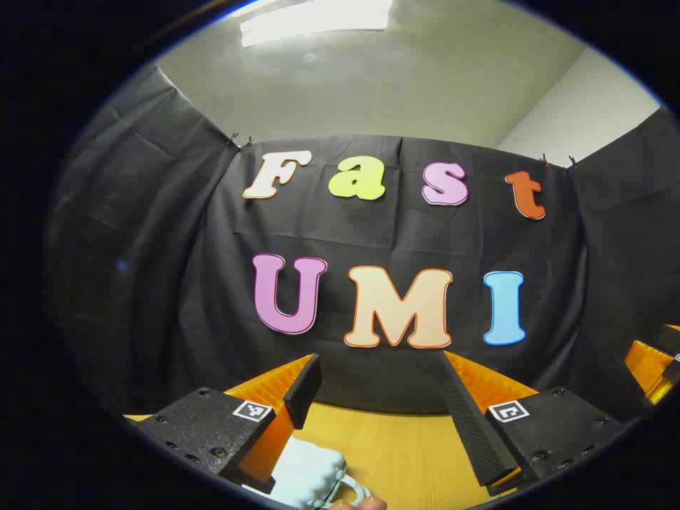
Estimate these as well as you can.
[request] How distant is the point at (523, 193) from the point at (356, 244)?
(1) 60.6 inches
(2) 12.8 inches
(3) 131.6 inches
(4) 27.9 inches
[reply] 4
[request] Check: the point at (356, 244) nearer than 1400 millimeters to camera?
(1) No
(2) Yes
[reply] 2
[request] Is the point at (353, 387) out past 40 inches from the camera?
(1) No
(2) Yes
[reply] 1
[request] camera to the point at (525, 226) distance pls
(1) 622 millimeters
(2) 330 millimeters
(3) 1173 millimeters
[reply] 1
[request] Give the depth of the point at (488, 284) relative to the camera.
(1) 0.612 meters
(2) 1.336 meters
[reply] 1
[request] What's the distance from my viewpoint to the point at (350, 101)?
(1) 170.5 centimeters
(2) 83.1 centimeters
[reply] 1
